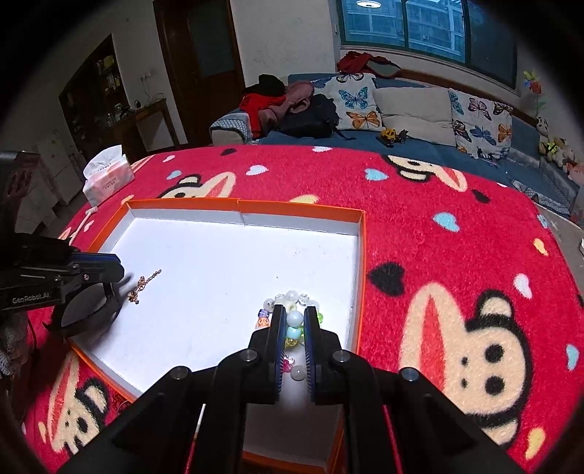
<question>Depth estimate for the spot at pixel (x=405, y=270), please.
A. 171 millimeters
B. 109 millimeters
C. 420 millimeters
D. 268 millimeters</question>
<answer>A.</answer>
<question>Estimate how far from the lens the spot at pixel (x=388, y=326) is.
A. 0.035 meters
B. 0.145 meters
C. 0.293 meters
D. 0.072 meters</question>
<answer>B.</answer>
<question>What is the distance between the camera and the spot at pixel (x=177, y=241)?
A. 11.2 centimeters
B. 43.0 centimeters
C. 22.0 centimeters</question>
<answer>C.</answer>
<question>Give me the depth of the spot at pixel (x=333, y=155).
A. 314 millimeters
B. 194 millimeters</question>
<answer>A.</answer>
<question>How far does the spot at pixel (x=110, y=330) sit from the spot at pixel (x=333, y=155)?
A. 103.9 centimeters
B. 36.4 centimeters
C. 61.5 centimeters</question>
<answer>B.</answer>
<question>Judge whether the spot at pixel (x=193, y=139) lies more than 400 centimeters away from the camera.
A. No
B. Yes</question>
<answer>A.</answer>
